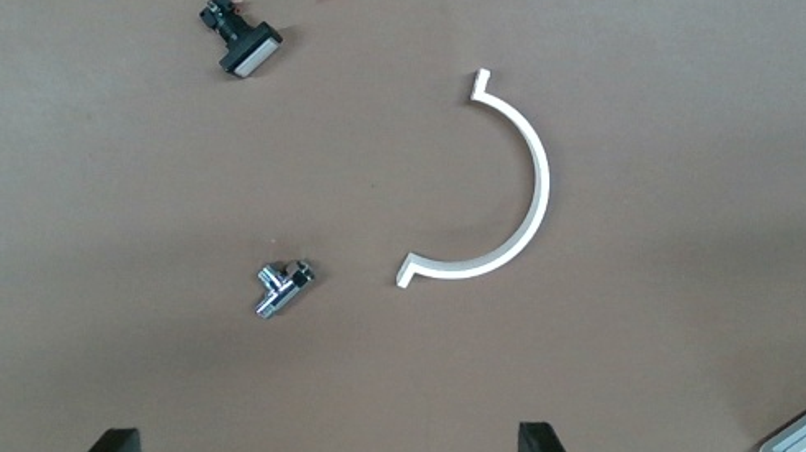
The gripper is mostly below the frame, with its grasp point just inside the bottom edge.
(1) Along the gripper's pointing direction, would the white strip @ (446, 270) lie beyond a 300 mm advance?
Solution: Yep
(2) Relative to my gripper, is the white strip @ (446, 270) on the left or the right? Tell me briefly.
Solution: Right for the white strip @ (446, 270).
